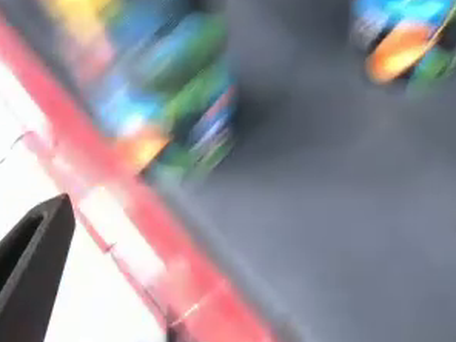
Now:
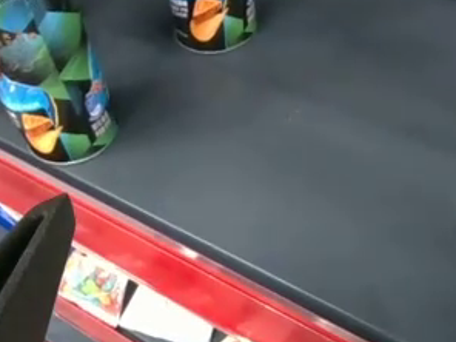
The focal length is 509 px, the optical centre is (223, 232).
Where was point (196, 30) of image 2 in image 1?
[382, 56]
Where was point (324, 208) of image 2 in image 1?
out of view
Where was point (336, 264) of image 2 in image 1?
out of view
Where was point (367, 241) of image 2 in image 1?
out of view
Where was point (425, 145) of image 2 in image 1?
out of view
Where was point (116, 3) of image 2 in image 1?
out of view
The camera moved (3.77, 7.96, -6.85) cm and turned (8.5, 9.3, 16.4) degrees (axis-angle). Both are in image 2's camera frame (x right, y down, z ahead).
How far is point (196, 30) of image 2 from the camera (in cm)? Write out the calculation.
Same point in image 1: (382, 56)
Lens distortion: small
With the camera's turn undone = (382, 56) rotated by (-8.5, -9.3, -16.4) degrees = (250, 117)
Parallax in y = 117 - 30 = 87 px
Pixels from centre = 117 - 232 = -115 px
Depth = (focal length * move down - pixels from centre * move ahead) / parallax = (509 * 7.96 - (-115) * (-6.85)) / 87 = (4051.64 - 787.75) / 87 = 3263.89 / 87 = 37.5 cm
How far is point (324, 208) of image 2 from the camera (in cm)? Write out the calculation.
Same point in image 1: out of view, so can't triangulate
Depth by eye: about 30.4 cm
